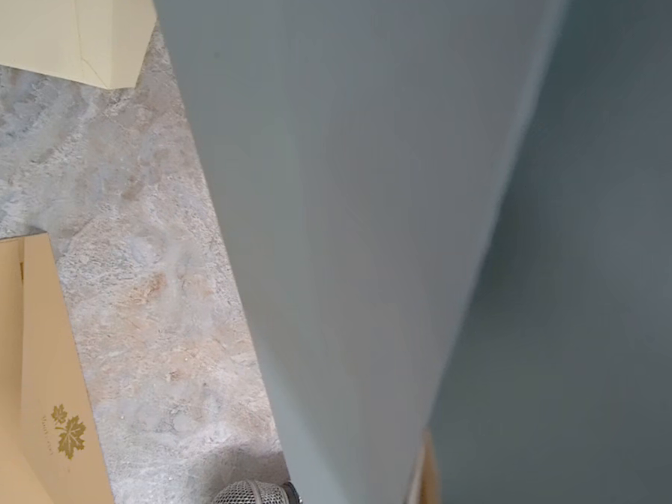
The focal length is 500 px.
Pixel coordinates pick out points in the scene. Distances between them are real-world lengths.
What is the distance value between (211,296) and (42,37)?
182mm

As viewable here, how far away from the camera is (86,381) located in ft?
1.121

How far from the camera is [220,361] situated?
15.05 inches

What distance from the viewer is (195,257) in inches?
14.81

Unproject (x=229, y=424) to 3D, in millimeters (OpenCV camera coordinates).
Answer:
(-76, 122, 384)

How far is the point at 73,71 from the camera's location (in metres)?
0.344

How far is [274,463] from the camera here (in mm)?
399

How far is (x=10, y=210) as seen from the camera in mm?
327

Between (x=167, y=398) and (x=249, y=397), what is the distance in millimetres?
58

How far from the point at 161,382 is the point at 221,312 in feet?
0.195

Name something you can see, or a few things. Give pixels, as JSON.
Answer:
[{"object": "pale strip", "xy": [425, 484]}]

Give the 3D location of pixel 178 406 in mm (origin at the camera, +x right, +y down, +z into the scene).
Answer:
(-108, 103, 367)

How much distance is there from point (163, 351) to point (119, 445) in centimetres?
6.2

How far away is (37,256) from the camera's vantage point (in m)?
0.331

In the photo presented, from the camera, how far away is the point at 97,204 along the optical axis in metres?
0.349
